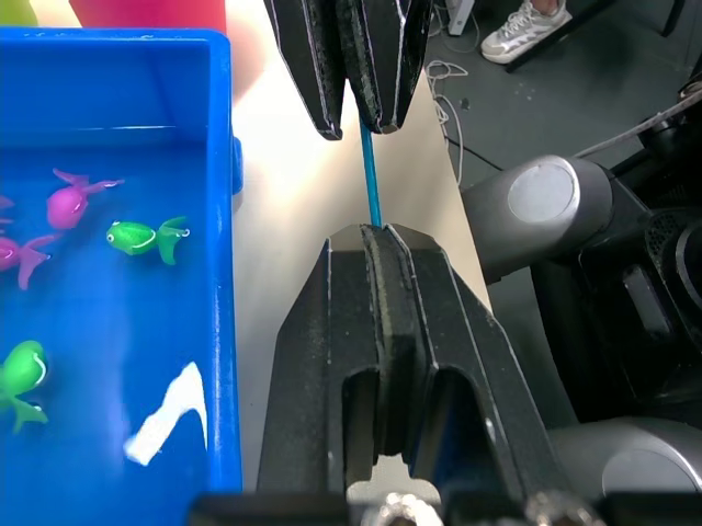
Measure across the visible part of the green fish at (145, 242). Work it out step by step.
True size ≈ 3.1 cm
Endpoints: (112, 245), (179, 240)
Apparent size = √((179 - 112)² + (245 - 240)²) = 67 px
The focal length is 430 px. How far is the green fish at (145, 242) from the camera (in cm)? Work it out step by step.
Distance = focal length × true size / apparent size = 430 × 3.1 / 67 = 19.9 cm
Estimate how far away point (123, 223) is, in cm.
21.2
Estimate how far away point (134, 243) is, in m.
0.21
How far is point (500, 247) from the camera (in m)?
0.40
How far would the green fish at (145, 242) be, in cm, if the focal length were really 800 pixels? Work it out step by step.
Distance = focal length × true size / apparent size = 800 × 3.1 / 67 = 37.0 cm
